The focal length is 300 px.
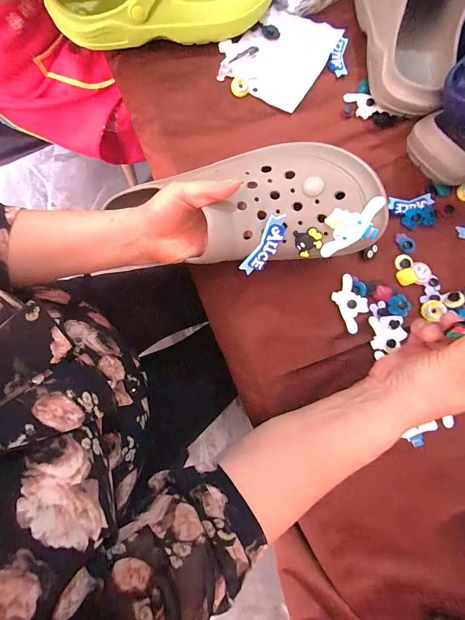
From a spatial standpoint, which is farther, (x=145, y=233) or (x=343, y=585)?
(x=343, y=585)

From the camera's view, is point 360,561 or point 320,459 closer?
point 320,459

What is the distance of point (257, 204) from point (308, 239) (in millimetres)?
55

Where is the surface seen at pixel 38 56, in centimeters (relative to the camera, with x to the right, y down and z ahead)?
(-28.4, -37.2, 36.8)

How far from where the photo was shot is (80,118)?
43.4 cm

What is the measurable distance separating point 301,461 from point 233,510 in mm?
72

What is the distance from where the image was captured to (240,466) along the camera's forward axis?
30.8 cm

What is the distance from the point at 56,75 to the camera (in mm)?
392

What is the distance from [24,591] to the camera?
0.517 feet

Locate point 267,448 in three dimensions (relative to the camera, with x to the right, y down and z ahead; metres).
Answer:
(0.031, 0.127, 0.310)

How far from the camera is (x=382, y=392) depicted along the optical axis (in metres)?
0.29

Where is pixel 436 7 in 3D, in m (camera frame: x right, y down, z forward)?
(0.247, -0.371, 0.342)

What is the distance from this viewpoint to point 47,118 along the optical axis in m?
0.43

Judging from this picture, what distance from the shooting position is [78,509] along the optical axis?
0.20 metres

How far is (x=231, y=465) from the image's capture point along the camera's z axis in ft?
1.02

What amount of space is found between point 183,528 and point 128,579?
0.06 meters

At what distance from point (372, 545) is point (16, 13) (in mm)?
753

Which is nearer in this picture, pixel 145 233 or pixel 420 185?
pixel 145 233

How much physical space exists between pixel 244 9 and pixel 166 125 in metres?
0.17

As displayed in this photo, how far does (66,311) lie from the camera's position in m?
0.35

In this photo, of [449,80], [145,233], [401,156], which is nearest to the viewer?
[145,233]

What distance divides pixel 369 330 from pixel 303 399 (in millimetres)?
108

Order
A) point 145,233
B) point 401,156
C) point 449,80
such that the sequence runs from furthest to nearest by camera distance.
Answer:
1. point 401,156
2. point 449,80
3. point 145,233
